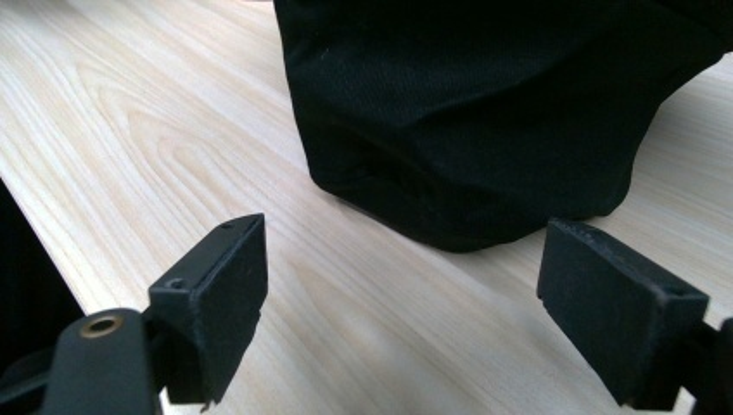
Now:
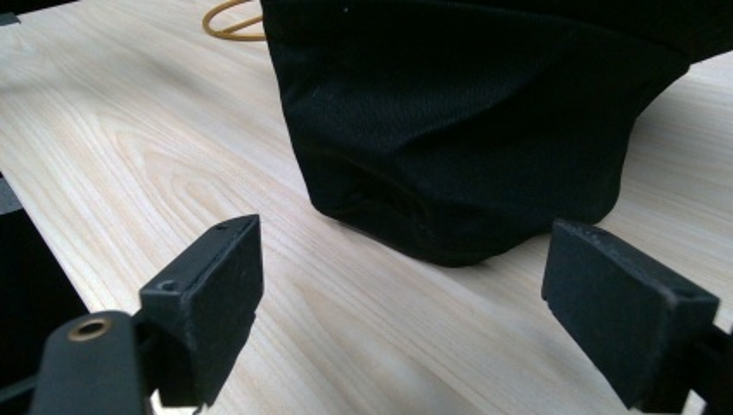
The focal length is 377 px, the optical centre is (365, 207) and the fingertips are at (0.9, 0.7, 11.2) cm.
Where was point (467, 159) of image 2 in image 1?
[486, 140]
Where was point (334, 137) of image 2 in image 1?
[342, 106]
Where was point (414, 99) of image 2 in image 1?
[434, 69]
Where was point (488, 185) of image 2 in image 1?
[504, 170]
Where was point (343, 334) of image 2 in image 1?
[339, 317]
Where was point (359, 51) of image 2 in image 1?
[376, 11]
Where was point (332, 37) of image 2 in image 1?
out of view
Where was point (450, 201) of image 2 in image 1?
[464, 184]
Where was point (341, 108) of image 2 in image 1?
[352, 74]
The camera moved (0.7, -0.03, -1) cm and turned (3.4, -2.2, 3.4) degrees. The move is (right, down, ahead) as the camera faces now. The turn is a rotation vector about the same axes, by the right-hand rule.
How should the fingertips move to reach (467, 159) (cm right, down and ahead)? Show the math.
In image 1: (486, 140)
Lens distortion: small
Without the rotation = (486, 140) rotated by (-3.4, 2.2, -3.4) degrees = (497, 155)
Shift in x = 497 - 467 = 30 px
Pixels from centre = 497 - 365 = 132 px
Depth = (focal length * move right - pixels from centre * move ahead) / shift = (377 * 0.7 - 132 * (-1)) / 30 = (263.9 - (-132)) / 30 = 395.9 / 30 = 13.2 cm
Right of the camera = (x - centre x) * depth / focal length = (467 - 365) * 13.2 / 377 = 3.6 cm
Down from the camera = (y - centre y) * depth / focal length = (159 - 207) * 13.2 / 377 = -1.7 cm
From the fingertips = (right, down, depth) - fingertips = (3.6, -1.7, 13.2) - (0.9, 0.7, 11.2) = (2.7, -2.4, 2.0) cm
Is that point where the fingertips would close? no
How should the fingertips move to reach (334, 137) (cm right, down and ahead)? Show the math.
In image 1: (342, 106)
Lens distortion: small
Without the rotation = (342, 106) rotated by (-3.4, 2.2, -3.4) degrees = (352, 131)
Shift in x = 352 - 334 = 18 px
Pixels from centre = 352 - 365 = -13 px
Depth = (focal length * move right - pixels from centre * move ahead) / shift = (377 * 0.7 - (-13) * (-1)) / 18 = (263.9 - 13) / 18 = 250.9 / 18 = 13.9 cm
Right of the camera = (x - centre x) * depth / focal length = (334 - 365) * 13.9 / 377 = -1.1 cm
Down from the camera = (y - centre y) * depth / focal length = (137 - 207) * 13.9 / 377 = -2.6 cm
From the fingertips = (right, down, depth) - fingertips = (-1.1, -2.6, 13.9) - (0.9, 0.7, 11.2) = (-2.0, -3.3, 2.7) cm
Is that point where the fingertips would close? no
